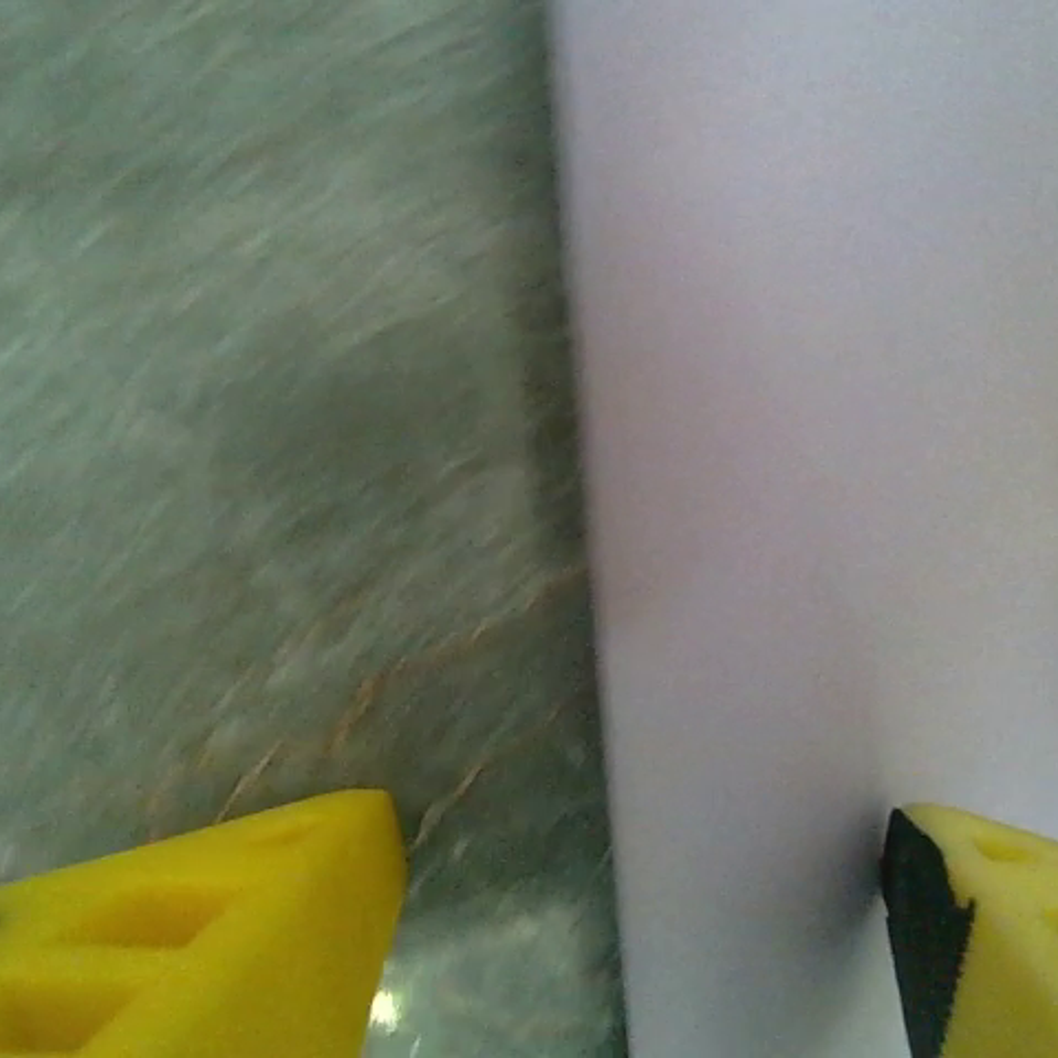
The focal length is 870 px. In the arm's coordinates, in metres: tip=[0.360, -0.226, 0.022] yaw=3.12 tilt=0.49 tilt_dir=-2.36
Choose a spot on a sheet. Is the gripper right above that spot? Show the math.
Sheet: pixel (873, 441)
Spot straight below the gripper: (605, 818)
Gap right in the picture ≈ 0.035 m
Gap up in the picture ≈ 0.044 m
Picture right, in the arm's axes = (cos(yaw), sin(yaw)) = (cos(3.12), sin(3.12)) = (-1.000, 0.022)
Picture up, in the arm's axes = (-sin(yaw), cos(yaw)) = (-0.022, -1.000)
Move = gap right × picture right + gap up × picture up = 0.035 × (-1.000, 0.022) + 0.044 × (-0.022, -1.000) = (-0.036, -0.043) m
Goal = tip + move = (0.360, -0.226) + (-0.036, -0.043) = (0.324, -0.269) m
Length of the move = √((-0.036)² + (-0.043)²) = 0.056 m
Lined up (within 0.02 m)? 0.056 ≥ 0.02, so no
